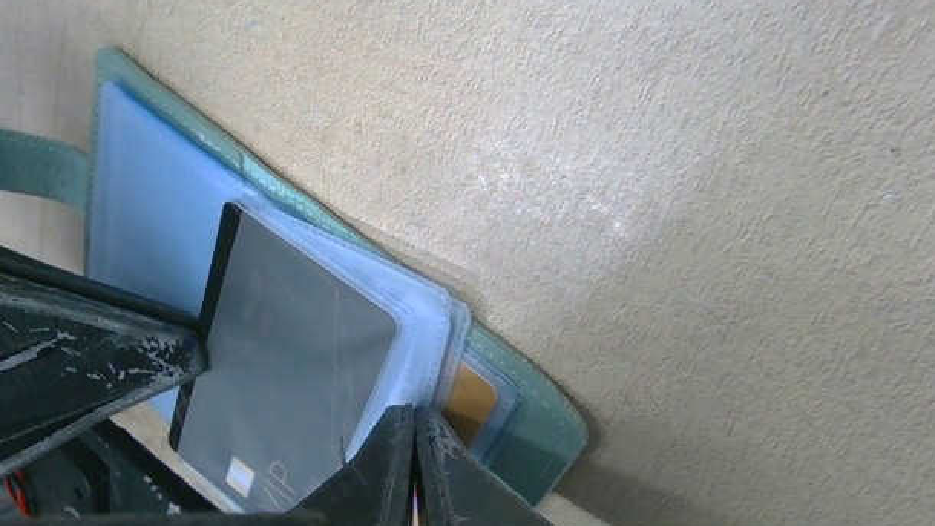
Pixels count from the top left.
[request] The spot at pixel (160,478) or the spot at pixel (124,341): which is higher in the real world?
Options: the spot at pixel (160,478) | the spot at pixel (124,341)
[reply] the spot at pixel (124,341)
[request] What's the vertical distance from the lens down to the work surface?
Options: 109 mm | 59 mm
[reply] 109 mm
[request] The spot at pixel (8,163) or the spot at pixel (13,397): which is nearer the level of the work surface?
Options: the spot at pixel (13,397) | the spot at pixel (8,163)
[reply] the spot at pixel (8,163)
